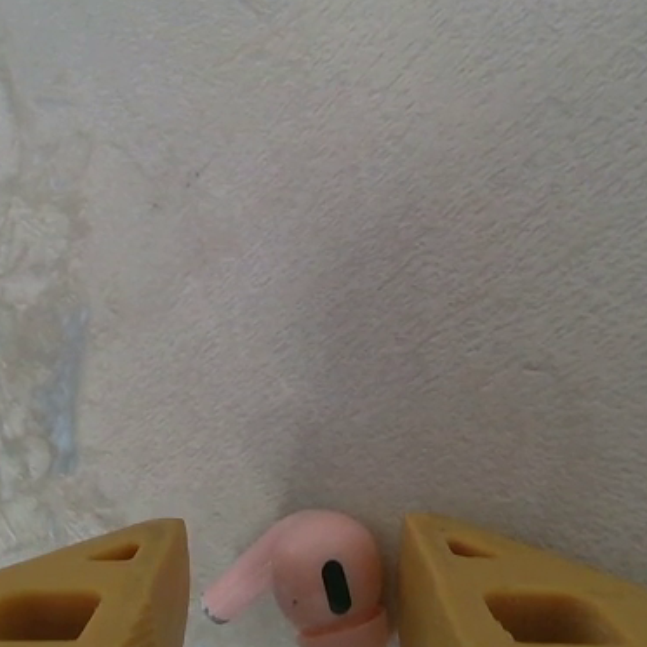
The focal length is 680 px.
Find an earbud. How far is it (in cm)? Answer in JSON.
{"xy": [319, 560], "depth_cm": 9.0}
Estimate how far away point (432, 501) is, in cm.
9.3
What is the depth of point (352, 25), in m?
0.104
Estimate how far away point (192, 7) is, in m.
0.124
